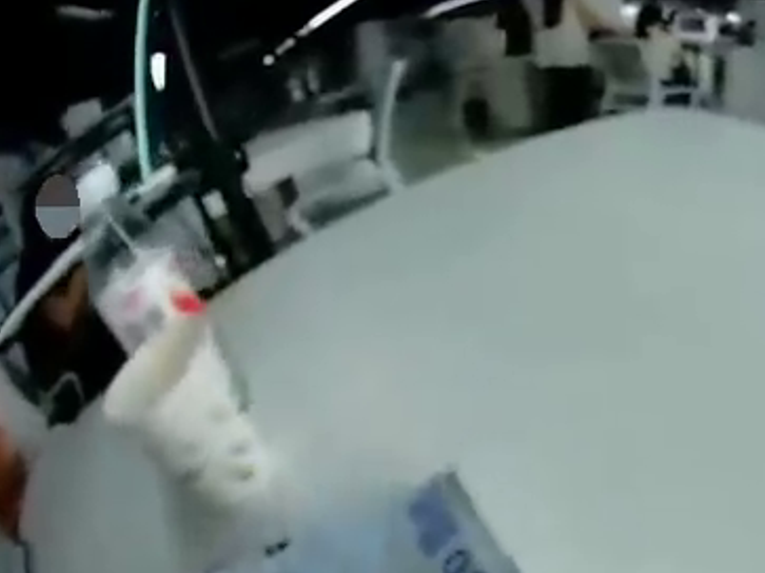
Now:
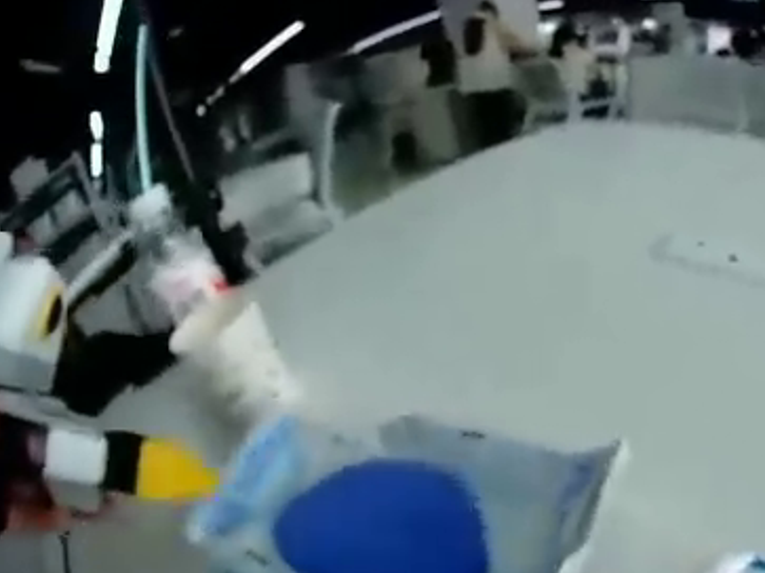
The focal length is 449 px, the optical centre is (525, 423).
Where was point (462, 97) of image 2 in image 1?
[539, 70]
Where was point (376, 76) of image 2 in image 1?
[450, 41]
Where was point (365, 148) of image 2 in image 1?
[436, 109]
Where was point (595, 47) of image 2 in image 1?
[679, 33]
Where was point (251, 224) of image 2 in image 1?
[302, 180]
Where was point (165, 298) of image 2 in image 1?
[111, 317]
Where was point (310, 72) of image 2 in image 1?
[385, 30]
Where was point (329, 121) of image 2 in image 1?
[392, 84]
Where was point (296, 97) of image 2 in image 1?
[367, 55]
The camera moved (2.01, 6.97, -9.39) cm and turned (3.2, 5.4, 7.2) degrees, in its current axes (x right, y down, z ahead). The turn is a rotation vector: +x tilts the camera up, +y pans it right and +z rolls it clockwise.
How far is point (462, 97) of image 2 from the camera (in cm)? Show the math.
Same point in image 1: (539, 70)
Lens distortion: too large to triangulate
Depth by eye: about 268.5 cm
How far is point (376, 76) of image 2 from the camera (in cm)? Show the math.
Same point in image 1: (450, 41)
Lens distortion: too large to triangulate
Depth by eye: about 299.5 cm
